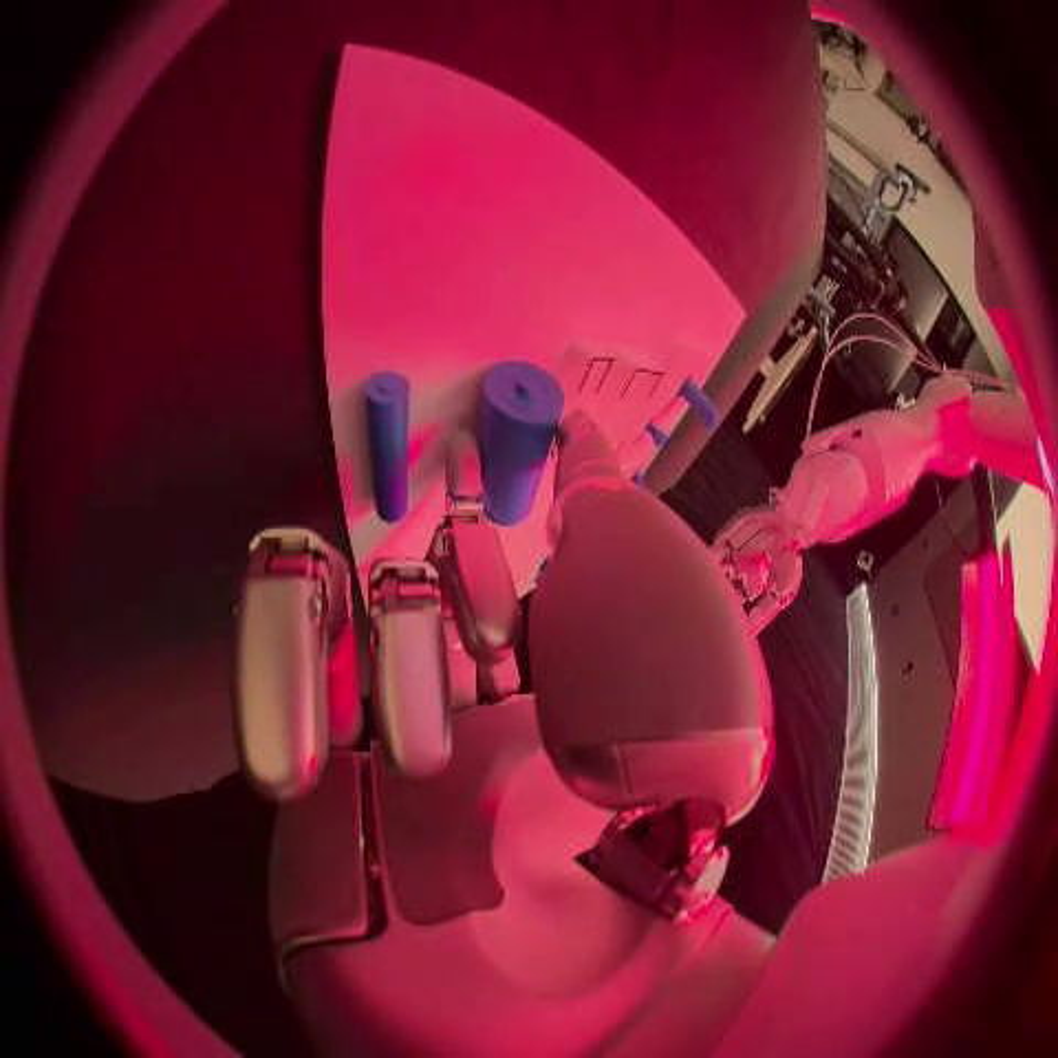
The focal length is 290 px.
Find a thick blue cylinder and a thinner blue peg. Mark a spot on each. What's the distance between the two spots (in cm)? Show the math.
Thick blue cylinder: pixel (516, 435), depth ≈ 10.9 cm
Thinner blue peg: pixel (389, 439), depth ≈ 9.1 cm
Gap across the image ≈ 4.3 cm
Depth gap = 10.9 - 9.1 = 1.8 cm
Straight-line distance = √(gap across the image² + depth gap²) = √(4.3² + 1.8²) = 4.7 cm
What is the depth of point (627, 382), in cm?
15.4
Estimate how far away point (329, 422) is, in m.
0.083
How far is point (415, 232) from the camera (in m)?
0.062
